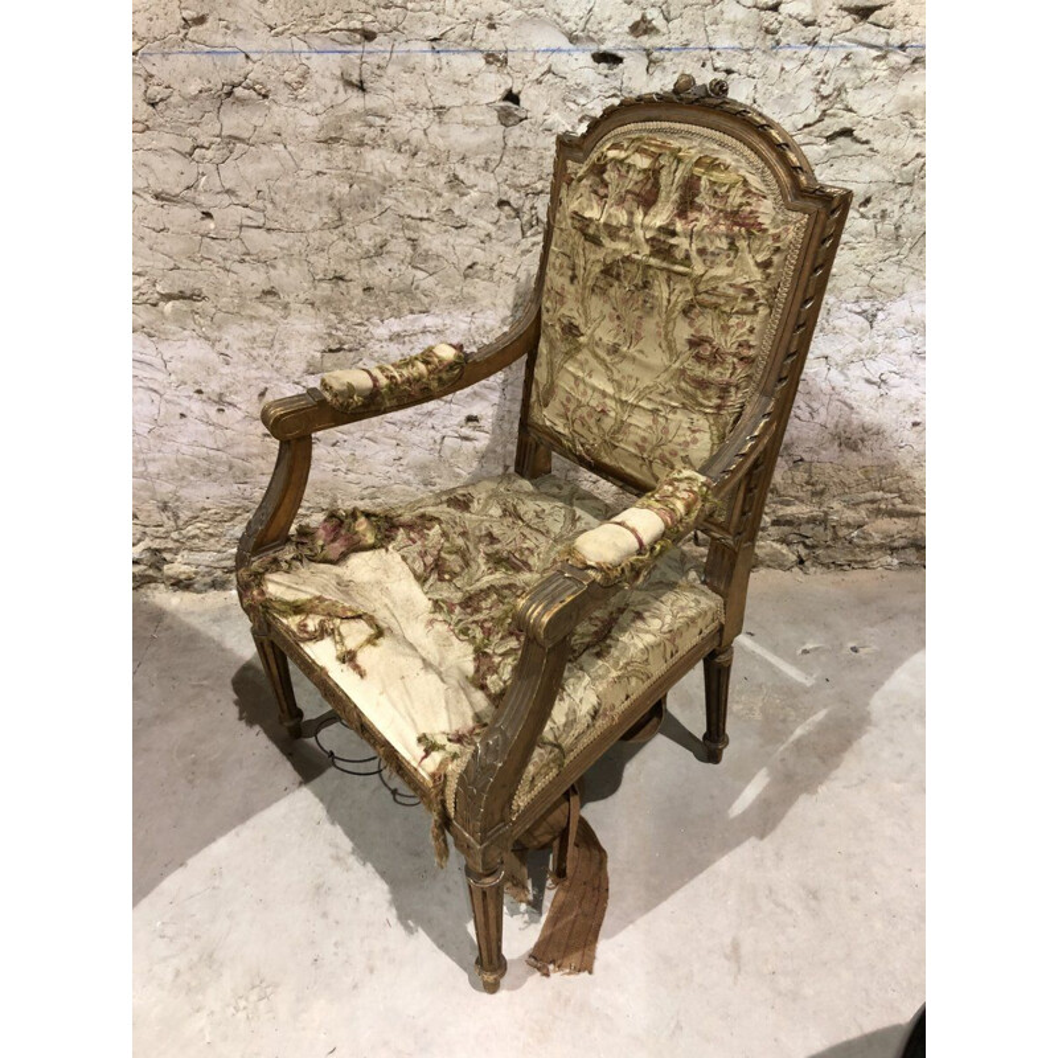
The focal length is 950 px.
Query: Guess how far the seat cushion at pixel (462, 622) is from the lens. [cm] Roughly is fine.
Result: 118 cm.
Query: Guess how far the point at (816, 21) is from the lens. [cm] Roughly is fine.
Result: 133 cm.
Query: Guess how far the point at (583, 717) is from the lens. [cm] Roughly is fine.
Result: 108 cm.
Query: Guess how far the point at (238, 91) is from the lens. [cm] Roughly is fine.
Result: 137 cm.
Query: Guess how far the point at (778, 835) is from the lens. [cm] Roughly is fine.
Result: 137 cm.
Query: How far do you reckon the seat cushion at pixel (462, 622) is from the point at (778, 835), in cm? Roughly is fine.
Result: 58 cm.
